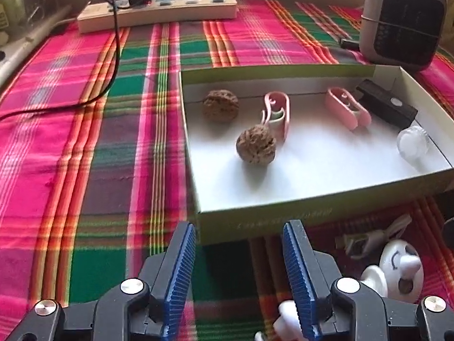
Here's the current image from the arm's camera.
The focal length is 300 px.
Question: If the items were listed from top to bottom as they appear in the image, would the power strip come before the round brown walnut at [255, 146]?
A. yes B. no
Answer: A. yes

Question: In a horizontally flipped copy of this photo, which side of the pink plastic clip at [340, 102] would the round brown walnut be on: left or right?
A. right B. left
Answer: A. right

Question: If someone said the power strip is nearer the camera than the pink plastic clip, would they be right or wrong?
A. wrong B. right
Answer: A. wrong

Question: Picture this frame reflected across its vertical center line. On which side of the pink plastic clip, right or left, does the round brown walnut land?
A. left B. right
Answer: B. right

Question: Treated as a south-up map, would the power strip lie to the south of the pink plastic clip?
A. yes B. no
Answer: A. yes

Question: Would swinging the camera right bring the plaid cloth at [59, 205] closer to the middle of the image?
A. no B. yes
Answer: A. no

